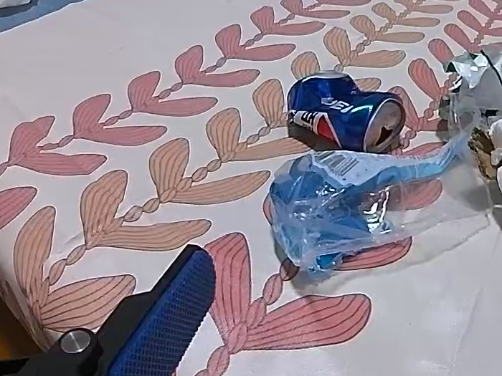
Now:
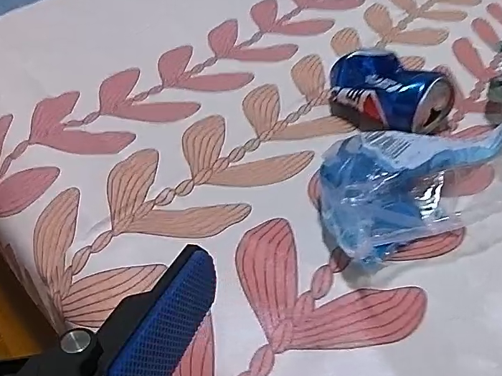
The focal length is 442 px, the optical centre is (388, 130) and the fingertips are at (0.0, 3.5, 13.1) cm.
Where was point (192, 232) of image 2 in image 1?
[158, 245]
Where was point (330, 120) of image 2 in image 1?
[287, 141]
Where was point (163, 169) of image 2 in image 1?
[131, 188]
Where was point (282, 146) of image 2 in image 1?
[242, 166]
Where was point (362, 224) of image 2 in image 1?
[307, 236]
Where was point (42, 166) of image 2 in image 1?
[21, 186]
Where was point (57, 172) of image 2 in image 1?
[35, 191]
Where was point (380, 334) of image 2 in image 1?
[326, 336]
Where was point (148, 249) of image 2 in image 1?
[120, 260]
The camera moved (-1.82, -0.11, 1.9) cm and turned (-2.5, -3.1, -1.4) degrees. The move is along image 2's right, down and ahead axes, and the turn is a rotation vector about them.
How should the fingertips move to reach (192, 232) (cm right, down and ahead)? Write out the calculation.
Same point in image 1: (158, 245)
Lens distortion: too large to triangulate
Depth ≈ 22.1 cm
Right of the camera ≈ -10.7 cm
Down from the camera ≈ 5.6 cm
From the fingertips = (right, down, depth) - fingertips = (-10.7, 5.6, 22.1) - (0.0, 3.5, 13.1) = (-10.7, 2.1, 9.0) cm
Between the fingers? no
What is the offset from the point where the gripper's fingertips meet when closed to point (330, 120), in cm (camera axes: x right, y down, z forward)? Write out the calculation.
Same point in image 1: (287, 141)
Lens distortion: too large to triangulate
Depth ≈ 34.9 cm
Right of the camera = (x - centre x) × depth / focal length = (330 - 388) × 34.9 / 442 = -4.6 cm
Down from the camera = (y - centre y) × depth / focal length = (120 - 130) × 34.9 / 442 = -0.8 cm
From the fingertips = (right, down, depth) - fingertips = (-4.6, -0.8, 34.9) - (0.0, 3.5, 13.1) = (-4.6, -4.3, 21.8) cm
Between the fingers? no
